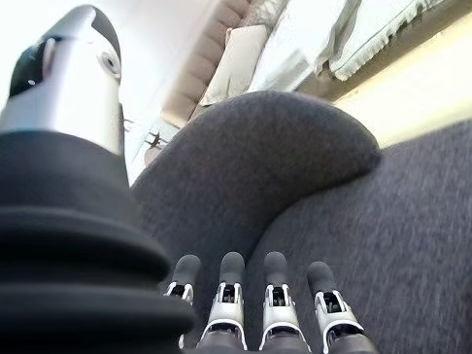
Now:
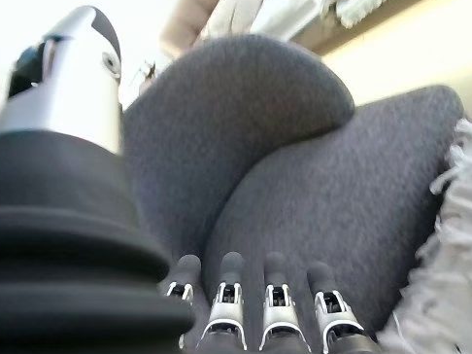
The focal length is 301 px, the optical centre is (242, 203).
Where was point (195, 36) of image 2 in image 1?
[195, 105]
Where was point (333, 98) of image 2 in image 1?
[358, 143]
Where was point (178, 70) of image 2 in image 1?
[190, 133]
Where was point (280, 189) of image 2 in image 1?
[313, 243]
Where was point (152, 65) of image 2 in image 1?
[157, 134]
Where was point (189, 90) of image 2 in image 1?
[203, 152]
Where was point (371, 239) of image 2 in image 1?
[451, 297]
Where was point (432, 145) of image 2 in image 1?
out of view
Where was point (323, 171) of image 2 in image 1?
[364, 220]
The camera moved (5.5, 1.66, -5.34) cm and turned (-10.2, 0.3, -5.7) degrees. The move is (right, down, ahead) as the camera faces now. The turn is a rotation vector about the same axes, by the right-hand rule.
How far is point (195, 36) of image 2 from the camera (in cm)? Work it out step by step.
Match in image 1: (195, 105)
Lens distortion: small
Without the rotation = (195, 105) rotated by (10.2, -0.3, 5.7) degrees = (203, 37)
Shift in x = 203 - 195 = 8 px, too small to triangulate
Depth ~ 214.4 cm
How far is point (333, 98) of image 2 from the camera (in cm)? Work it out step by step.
Match in image 1: (358, 143)
Lens distortion: small
Without the rotation = (358, 143) rotated by (10.2, -0.3, 5.7) degrees = (370, 98)
Shift in x = 370 - 333 = 37 px
Pixels from centre = 370 - 242 = 128 px
Depth = (focal length * move right - pixels from centre * move ahead) / shift = (301 * 5.5 - 128 * (-5.34)) / 37 = (1655.5 - (-683.52)) / 37 = 2339.02 / 37 = 63.2 cm
